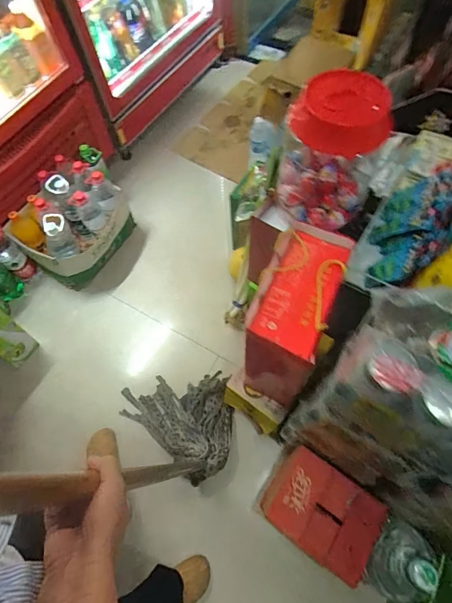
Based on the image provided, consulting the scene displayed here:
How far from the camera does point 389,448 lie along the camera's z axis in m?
0.513

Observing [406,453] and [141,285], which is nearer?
[406,453]

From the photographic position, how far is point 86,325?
137.3cm

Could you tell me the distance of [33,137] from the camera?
121.5cm

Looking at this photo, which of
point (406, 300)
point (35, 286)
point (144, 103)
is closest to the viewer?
point (406, 300)

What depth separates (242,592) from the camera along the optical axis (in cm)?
101.9

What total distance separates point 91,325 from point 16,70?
0.867 meters

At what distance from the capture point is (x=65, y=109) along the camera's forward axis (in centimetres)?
129.2

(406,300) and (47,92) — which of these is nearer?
(406,300)

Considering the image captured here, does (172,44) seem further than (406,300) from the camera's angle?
Yes

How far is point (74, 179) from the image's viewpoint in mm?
1269

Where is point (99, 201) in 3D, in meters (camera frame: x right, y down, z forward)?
(-0.460, -0.365, 1.298)

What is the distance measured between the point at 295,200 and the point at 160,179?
0.979 meters

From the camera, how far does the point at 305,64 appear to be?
3.384 ft

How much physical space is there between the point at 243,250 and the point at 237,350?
394mm

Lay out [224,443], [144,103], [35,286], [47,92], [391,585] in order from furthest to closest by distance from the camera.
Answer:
[144,103] > [35,286] > [47,92] > [224,443] > [391,585]

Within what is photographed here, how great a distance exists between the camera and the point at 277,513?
0.805 metres

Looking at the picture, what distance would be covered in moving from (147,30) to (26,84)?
0.714 meters

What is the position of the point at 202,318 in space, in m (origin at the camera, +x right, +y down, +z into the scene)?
(-0.095, 0.068, 1.424)

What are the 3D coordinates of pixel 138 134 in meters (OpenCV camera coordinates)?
(-0.392, -0.745, 1.590)

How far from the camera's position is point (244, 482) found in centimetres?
115.2

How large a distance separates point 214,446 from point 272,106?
1044 mm

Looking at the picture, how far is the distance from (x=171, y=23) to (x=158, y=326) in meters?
1.407
